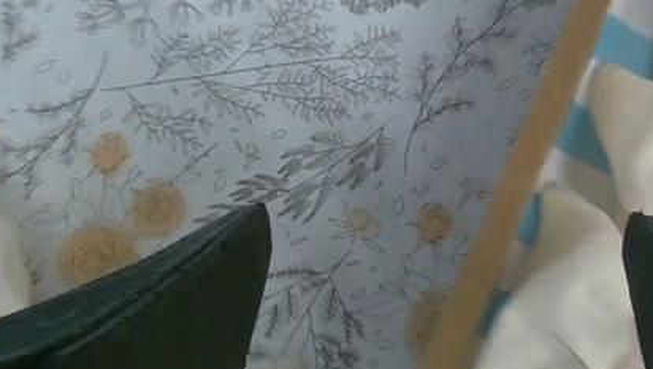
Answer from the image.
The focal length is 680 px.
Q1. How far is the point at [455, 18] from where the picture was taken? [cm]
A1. 35.3 centimetres.

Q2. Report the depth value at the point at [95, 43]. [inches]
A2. 15.1 inches.

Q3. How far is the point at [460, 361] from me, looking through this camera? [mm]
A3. 230 millimetres.

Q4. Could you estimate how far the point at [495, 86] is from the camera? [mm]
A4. 348 millimetres.

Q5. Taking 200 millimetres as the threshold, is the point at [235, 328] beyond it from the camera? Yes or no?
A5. No.

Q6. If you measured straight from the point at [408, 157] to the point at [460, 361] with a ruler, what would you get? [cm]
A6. 14.6 centimetres.

